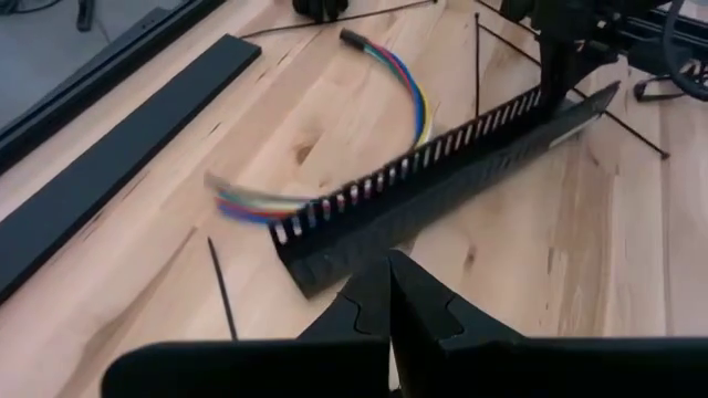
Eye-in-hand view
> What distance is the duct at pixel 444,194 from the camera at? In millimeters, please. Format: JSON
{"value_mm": 329}
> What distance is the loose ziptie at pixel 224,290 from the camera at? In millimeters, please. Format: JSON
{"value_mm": 289}
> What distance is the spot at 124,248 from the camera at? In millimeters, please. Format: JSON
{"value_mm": 299}
